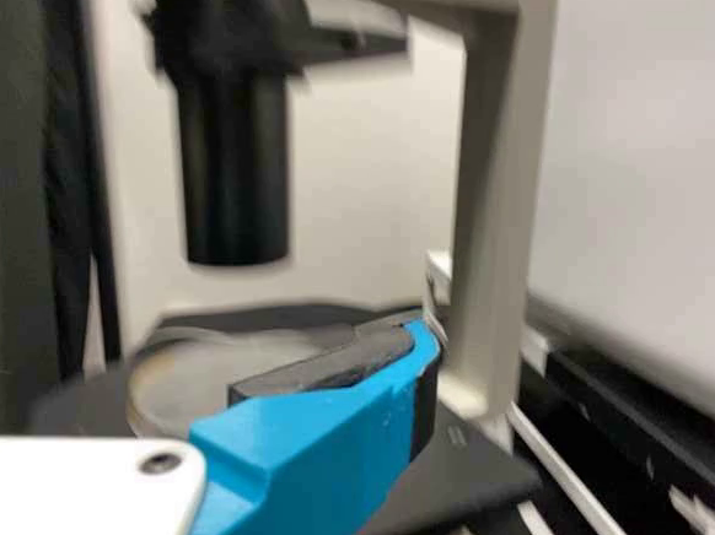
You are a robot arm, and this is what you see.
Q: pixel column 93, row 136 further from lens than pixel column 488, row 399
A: Yes
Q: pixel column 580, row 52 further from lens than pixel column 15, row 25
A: No
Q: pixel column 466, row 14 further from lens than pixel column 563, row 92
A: No
